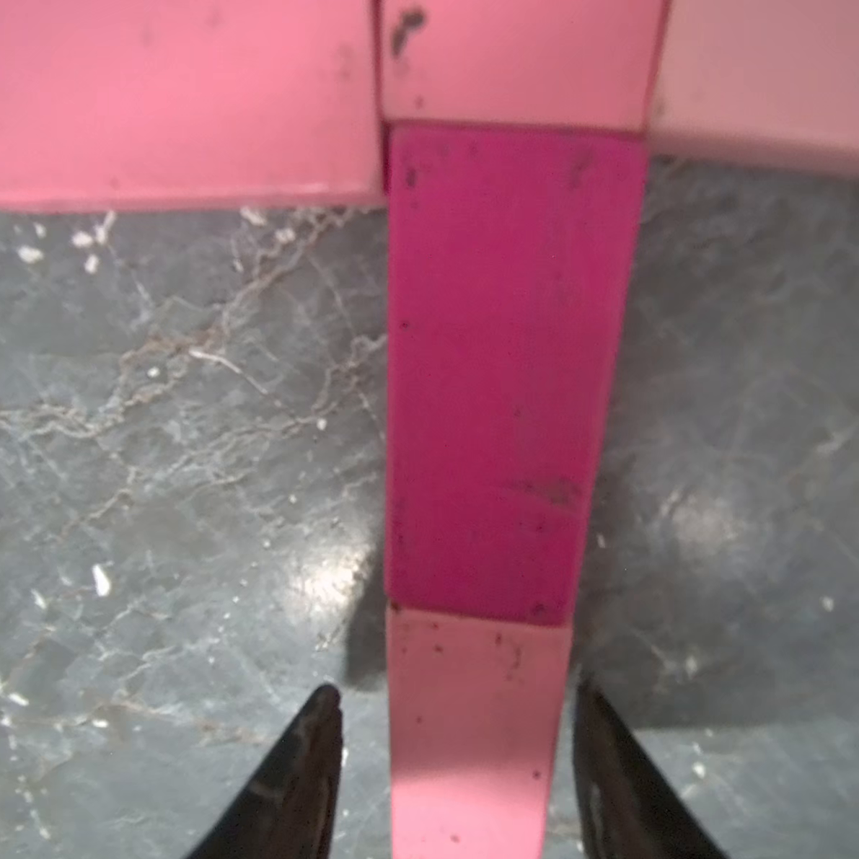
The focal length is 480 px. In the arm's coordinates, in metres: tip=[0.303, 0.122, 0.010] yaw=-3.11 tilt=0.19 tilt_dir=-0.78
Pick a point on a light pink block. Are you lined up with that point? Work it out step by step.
Light pink block: at (471, 734)
Spot straight below the gripper: (467, 710)
Gap right in the image: about 0.002 m
Gap up in the image: about 0.008 m (measured in the arm's xy plane; from this camera angle, the point appears below the landing spot)
Image right, in the arm's axes = (cos(yaw), sin(yaw)) = (cos(-3.11), sin(-3.11)) = (-1.000, -0.032)
Image up, in the arm's axes = (-sin(yaw), cos(yaw)) = (0.032, -1.000)
Move = gap right * image right + gap up * image up = 0.002 * (-1.000, -0.032) + 0.008 * (0.032, -1.000) = (-0.002, -0.008) m
Target = tip + move = (0.303, 0.122) + (-0.002, -0.008) = (0.301, 0.114) m
Length of the move = sqrt((-0.002)^2 + (-0.008)^2) = 0.008 m
Lined up (within 0.02 m)? 0.008 < 0.02, so yes
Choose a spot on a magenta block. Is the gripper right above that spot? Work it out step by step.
Magenta block: at (503, 374)
Spot straight below the gripper: (467, 710)
Gap right in the image: about 0.006 m
Gap up in the image: about 0.066 m
Image right, in the arm's axes = (cos(yaw), sin(yaw)) = (cos(-3.11), sin(-3.11)) = (-1.000, -0.032)
Image up, in the arm's axes = (-sin(yaw), cos(yaw)) = (0.032, -1.000)
Move = gap right * image right + gap up * image up = 0.006 * (-1.000, -0.032) + 0.066 * (0.032, -1.000) = (-0.004, -0.066) m
Target = tip + move = (0.303, 0.122) + (-0.004, -0.066) = (0.299, 0.056) m
Length of the move = sqrt((-0.004)^2 + (-0.066)^2) = 0.066 m
Lined up (within 0.02 m)? 0.066 >= 0.02, so no
